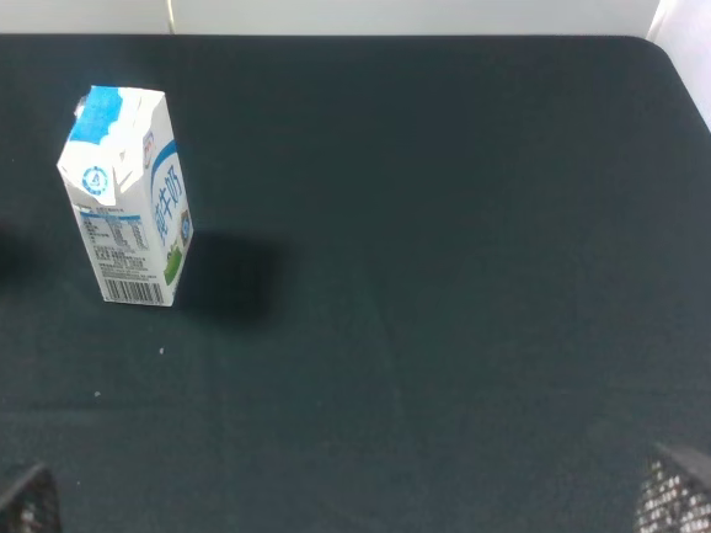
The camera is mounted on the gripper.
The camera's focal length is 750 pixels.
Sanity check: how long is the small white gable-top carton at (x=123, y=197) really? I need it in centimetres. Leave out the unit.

12.6

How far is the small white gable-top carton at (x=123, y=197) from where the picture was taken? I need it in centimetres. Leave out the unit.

37.8

